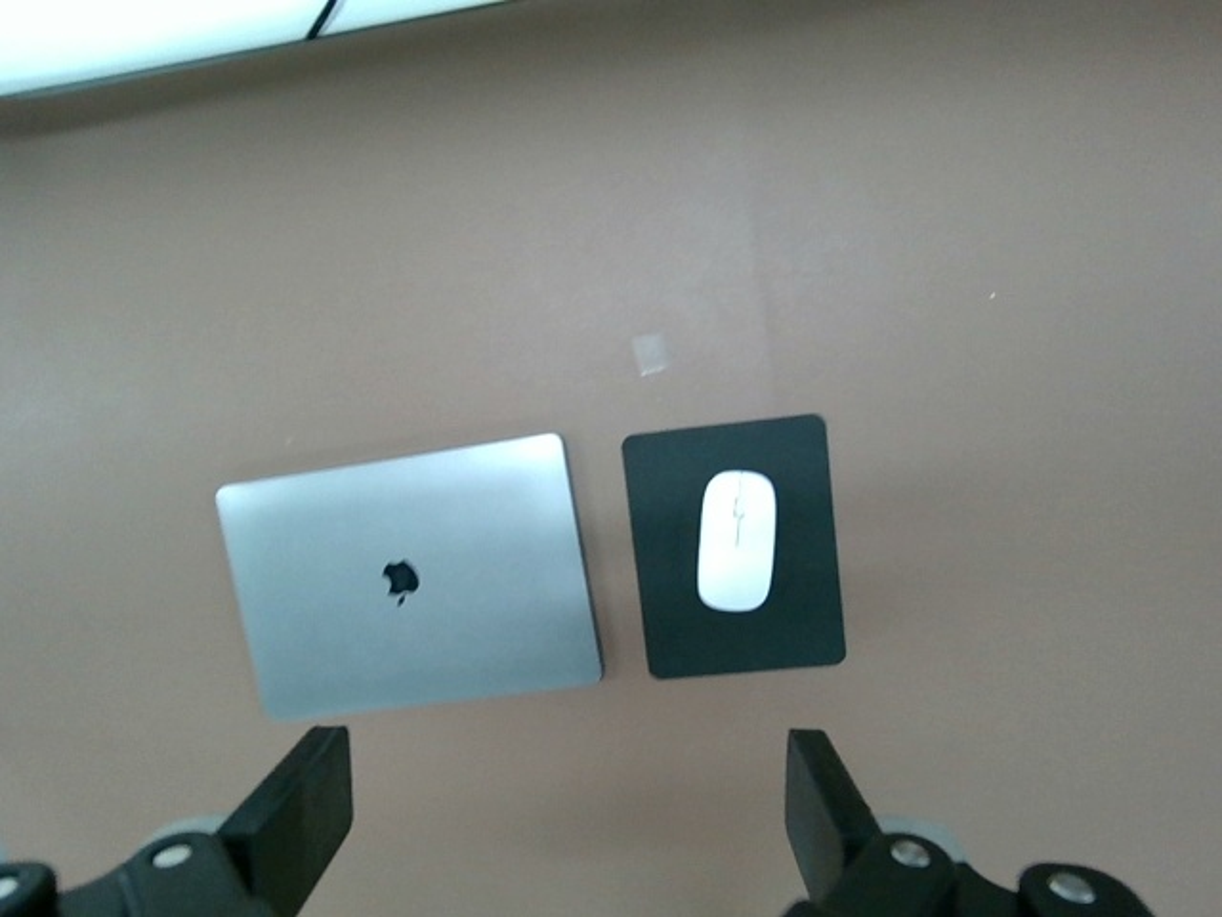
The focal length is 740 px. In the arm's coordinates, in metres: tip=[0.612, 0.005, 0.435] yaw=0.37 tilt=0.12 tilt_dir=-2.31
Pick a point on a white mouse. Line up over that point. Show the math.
White mouse: pixel (739, 497)
Where the gripper would land: (661, 467)
Gap right in the picture ≈ 0.061 m
Gap up in the picture ≈ -0.023 m
Picture right, in the arm's axes = (cos(yaw), sin(yaw)) = (cos(0.37), sin(0.37)) = (0.932, 0.362)
Picture up, in the arm's axes = (-sin(yaw), cos(yaw)) = (-0.362, 0.932)
Move = gap right · picture right + gap up · picture up = 0.061 · (0.932, 0.362) + (-0.023) · (-0.362, 0.932) = (0.065, 0.001) m
Target = tip + move = (0.612, 0.005) + (0.065, 0.001) = (0.677, 0.006) m
Distance to move = √(0.065² + 0.001²) = 0.065 m
Already lined up (within 0.02 m)? 0.065 ≥ 0.02, so no
